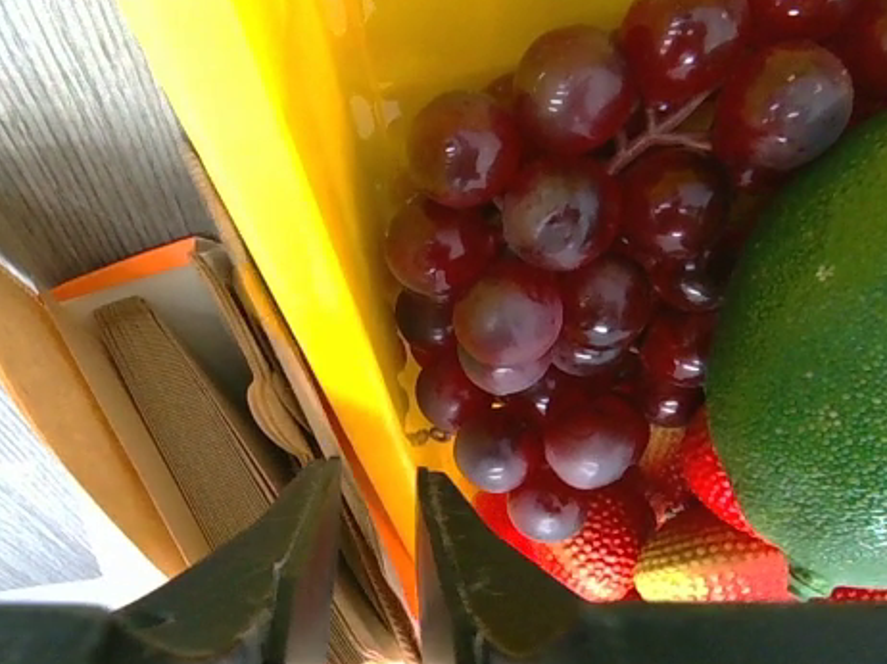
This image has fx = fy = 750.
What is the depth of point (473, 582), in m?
0.09
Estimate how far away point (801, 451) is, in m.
0.12
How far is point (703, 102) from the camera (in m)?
0.14
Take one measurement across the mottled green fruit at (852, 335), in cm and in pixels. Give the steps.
Physical size ≈ 7.5 cm
Edges: (852, 131), (852, 584)
Size in the image = 584 - 131 = 453 px
